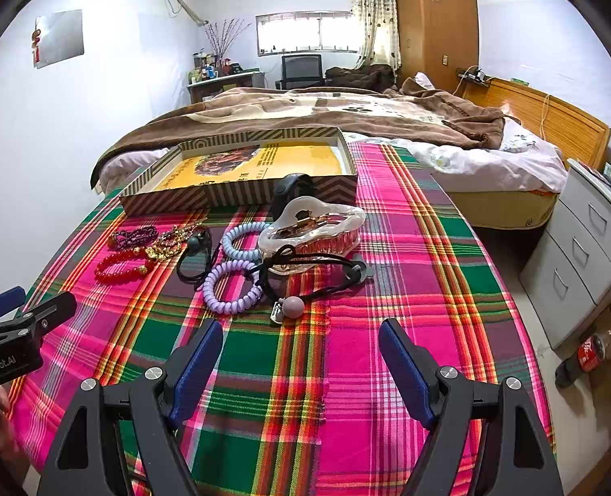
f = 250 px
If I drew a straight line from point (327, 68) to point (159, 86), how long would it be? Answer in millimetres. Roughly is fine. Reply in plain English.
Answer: The estimated distance from point (159, 86) to point (327, 68) is 1723 millimetres.
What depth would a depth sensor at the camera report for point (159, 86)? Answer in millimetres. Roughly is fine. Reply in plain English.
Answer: From the lens, point (159, 86) is about 1561 millimetres away.
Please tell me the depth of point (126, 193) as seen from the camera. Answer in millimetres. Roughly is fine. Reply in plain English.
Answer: The scene depth at point (126, 193) is 292 millimetres.
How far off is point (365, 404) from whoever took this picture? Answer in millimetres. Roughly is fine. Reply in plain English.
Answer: The depth of point (365, 404) is 121 millimetres.
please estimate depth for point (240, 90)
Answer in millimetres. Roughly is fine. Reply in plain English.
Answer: From where the picture was taken, point (240, 90) is about 1623 millimetres away.
